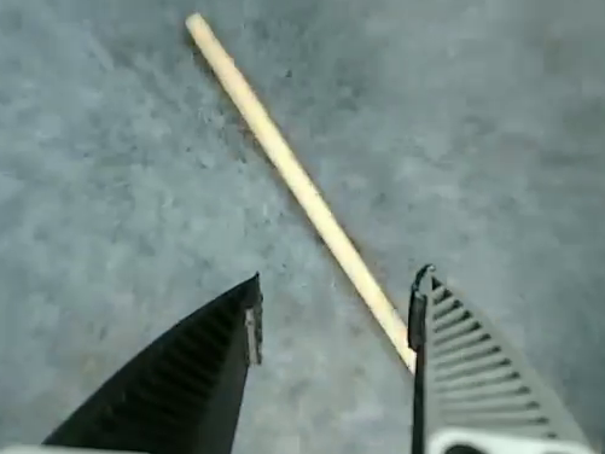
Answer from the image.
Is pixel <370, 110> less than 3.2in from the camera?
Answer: No
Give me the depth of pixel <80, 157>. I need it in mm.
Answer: I'd estimate 141mm.
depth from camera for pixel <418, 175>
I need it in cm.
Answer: Depth: 14.6cm.
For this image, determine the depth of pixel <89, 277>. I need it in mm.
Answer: 147mm or so.
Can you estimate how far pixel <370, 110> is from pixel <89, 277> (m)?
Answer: approx 0.087m
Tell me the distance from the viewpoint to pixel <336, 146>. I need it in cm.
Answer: Around 14.3cm.
